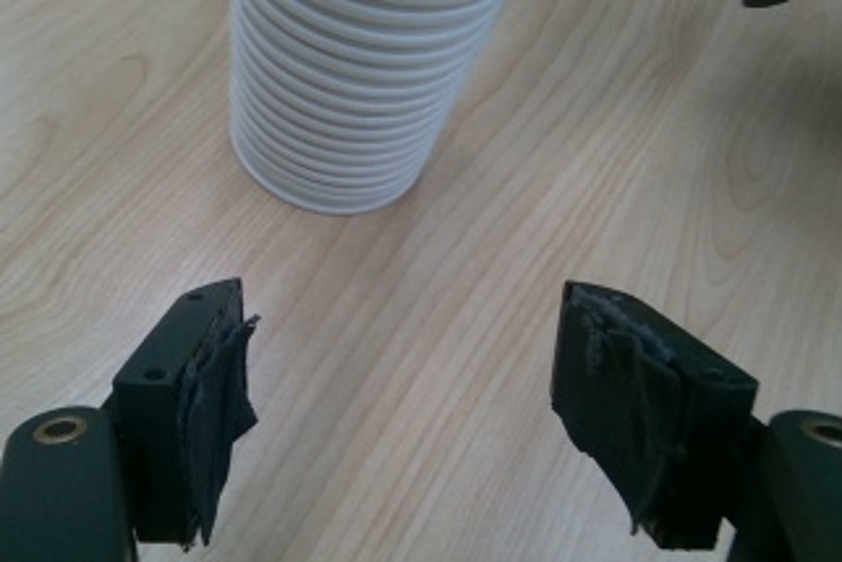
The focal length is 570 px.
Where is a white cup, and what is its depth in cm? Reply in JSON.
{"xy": [351, 69], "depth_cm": 14.0}
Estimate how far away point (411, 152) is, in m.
0.180
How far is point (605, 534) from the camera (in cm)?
16.5
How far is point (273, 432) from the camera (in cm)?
16.0
